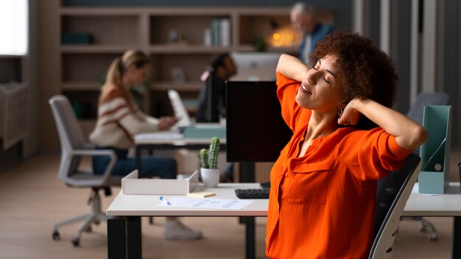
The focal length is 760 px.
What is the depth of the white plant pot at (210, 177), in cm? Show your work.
Edge pixels: (210, 168), (210, 187)
Physical size ≈ 7.6 cm
Size in the image = 187 - 168 = 19 px
Distance from the camera = focal length × physical size / size in the image = 760 × 7.6 / 19 = 304.0 cm
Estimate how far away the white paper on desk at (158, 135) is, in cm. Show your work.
Edge pixels: (134, 136), (183, 135)
Physical size ≈ 31.1 cm
Size in the image = √((183 - 134)² + (136 - 135)²) = 49 px
Distance from the camera = focal length × physical size / size in the image = 760 × 31.1 / 49 = 482.4 cm
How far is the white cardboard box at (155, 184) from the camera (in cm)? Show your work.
Edge pixels: (121, 182), (198, 182)
Physical size ≈ 28.4 cm
Size in the image = 198 - 121 = 77 px
Distance from the camera = focal length × physical size / size in the image = 760 × 28.4 / 77 = 280.3 cm
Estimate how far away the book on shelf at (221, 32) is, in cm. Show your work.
Edge pixels: (221, 18), (221, 46)
Physical size ≈ 34.0 cm
Size in the image = 46 - 18 = 28 px
Distance from the camera = focal length × physical size / size in the image = 760 × 34.0 / 28 = 922.9 cm
